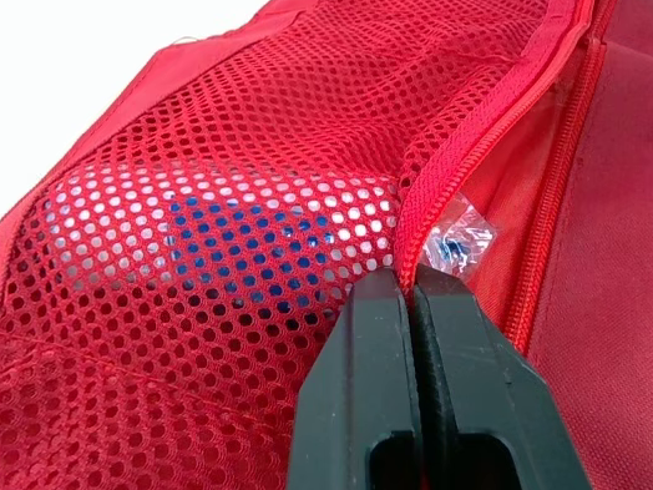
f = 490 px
What distance is the surface at (533, 375) from the camera at? In centimetres, please. Roughly is fine. -> 6 centimetres
Tell me which of the surface at (489, 359) and the surface at (197, 313) sits nearer to the lens. -> The surface at (489, 359)
How far off is the surface at (378, 35) from the surface at (197, 313)? In centimetres, please. Roughly is fine. -> 11 centimetres
Please estimate how far the surface at (25, 342) lies from the surface at (489, 359). In centimetres, please. Roughly is fine. -> 9 centimetres
Report the point-to-point distance between the surface at (23, 375) and the surface at (423, 28). In centimetres, please. Roughly is fine. -> 14 centimetres
What's the range from the camera to the surface at (25, 342)? In centimetres, please. Roughly is fine. -> 10 centimetres
